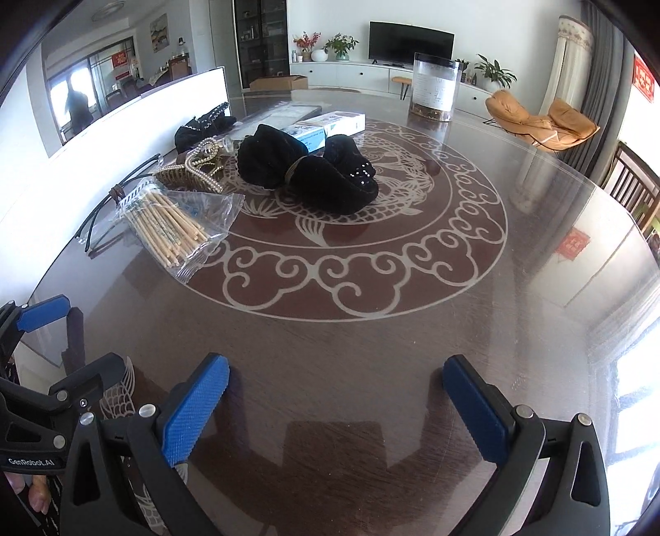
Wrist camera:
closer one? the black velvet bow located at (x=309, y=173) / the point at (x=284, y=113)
the black velvet bow located at (x=309, y=173)

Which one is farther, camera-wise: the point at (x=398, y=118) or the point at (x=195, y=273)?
the point at (x=398, y=118)

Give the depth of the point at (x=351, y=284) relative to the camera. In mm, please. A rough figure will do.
141 millimeters

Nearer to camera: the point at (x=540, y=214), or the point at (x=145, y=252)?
the point at (x=145, y=252)

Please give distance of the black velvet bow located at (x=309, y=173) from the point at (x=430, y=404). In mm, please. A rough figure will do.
155 millimeters

